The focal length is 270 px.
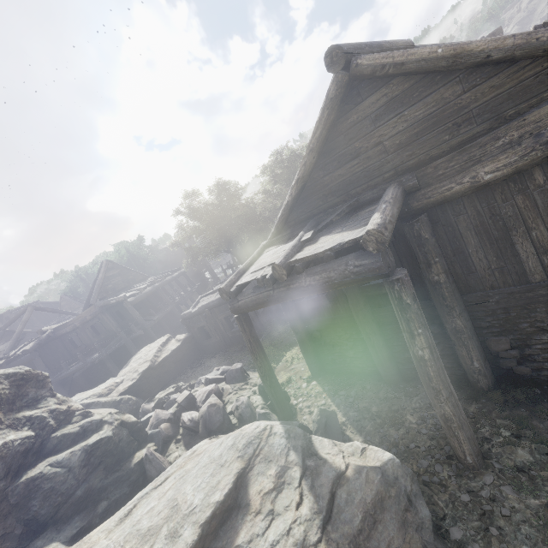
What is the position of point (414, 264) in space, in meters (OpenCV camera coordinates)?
(3.29, -0.23, 6.40)

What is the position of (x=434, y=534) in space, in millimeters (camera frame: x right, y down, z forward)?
(2509, 4074, 4281)

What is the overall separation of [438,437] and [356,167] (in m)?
6.12

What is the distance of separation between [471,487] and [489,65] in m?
7.05

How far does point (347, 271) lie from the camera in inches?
196

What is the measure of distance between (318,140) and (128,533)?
860 centimetres

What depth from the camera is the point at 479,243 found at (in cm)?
550

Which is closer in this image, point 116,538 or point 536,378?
point 116,538

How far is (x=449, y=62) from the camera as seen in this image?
4.56m

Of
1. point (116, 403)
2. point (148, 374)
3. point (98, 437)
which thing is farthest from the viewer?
point (148, 374)

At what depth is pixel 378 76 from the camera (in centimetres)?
519

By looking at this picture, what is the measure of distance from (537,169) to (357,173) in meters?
3.11

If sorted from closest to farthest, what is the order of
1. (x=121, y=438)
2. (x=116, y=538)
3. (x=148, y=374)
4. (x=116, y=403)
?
1. (x=116, y=538)
2. (x=121, y=438)
3. (x=116, y=403)
4. (x=148, y=374)

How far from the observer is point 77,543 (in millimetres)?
5488

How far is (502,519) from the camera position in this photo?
4188 mm

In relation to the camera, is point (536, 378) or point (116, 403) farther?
point (116, 403)

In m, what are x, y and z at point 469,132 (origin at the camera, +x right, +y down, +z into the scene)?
(3.56, -2.58, 4.99)

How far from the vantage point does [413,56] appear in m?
4.74

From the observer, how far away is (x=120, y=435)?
25.9ft

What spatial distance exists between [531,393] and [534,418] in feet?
1.71

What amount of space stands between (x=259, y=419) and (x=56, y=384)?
19.4 m

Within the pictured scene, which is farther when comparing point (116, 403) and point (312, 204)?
point (116, 403)

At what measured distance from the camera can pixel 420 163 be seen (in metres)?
5.63
